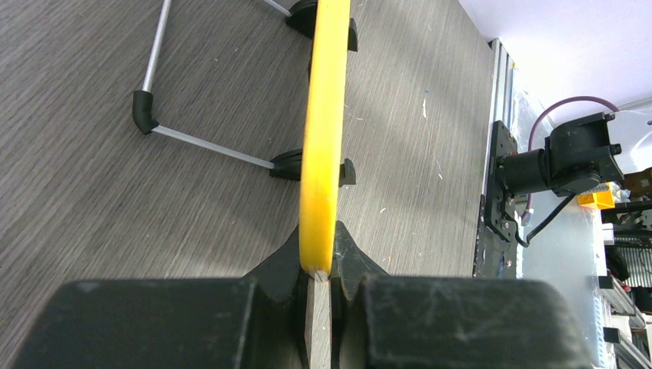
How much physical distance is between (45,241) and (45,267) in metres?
0.013

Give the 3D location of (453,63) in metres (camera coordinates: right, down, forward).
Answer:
(0.195, -0.189, 0.506)

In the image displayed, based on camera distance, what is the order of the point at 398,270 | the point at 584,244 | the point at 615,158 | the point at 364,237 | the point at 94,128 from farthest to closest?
the point at 584,244 → the point at 615,158 → the point at 398,270 → the point at 364,237 → the point at 94,128

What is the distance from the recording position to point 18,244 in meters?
0.159

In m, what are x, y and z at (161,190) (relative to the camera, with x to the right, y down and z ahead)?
(-0.102, 0.002, 0.206)

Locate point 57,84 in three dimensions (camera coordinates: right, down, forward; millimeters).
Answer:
(-149, -57, 182)

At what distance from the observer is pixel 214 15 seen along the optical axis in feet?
0.833

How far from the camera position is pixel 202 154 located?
22.7cm

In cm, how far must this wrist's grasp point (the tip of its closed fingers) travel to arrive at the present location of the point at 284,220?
11.3

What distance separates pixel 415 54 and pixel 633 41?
460 millimetres

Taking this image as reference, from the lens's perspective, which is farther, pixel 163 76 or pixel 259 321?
pixel 163 76

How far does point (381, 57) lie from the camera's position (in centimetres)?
38.6

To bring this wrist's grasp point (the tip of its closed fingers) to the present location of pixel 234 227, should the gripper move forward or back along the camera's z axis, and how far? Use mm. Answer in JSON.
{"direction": "forward", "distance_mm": 81}

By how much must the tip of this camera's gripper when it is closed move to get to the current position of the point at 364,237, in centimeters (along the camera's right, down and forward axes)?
(3.8, 2.9, 15.9)

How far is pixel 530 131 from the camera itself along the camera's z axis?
0.662 metres

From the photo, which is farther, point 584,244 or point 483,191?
point 584,244

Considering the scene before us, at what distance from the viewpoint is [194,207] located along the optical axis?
216 millimetres

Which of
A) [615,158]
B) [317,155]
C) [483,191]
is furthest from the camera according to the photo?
[483,191]

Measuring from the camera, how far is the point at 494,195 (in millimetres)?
481

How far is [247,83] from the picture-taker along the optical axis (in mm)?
261

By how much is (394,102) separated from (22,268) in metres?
0.347

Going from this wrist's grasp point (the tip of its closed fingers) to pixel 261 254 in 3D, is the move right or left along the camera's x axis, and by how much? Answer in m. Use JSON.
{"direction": "left", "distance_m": 0.044}

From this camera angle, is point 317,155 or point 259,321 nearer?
point 259,321

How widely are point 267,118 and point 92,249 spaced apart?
0.148m

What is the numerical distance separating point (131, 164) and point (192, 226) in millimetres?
52

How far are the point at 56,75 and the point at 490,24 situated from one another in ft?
2.225

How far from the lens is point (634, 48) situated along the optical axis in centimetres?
59.3
